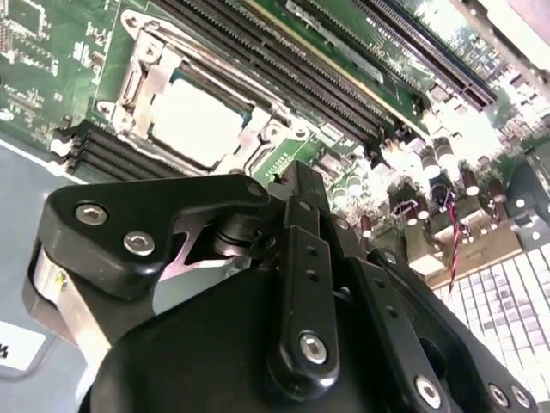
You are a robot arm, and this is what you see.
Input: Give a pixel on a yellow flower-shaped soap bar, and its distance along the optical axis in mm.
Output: can't see any yellow flower-shaped soap bar
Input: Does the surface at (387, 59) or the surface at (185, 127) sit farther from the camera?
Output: the surface at (185, 127)
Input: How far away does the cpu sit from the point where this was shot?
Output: 176 mm
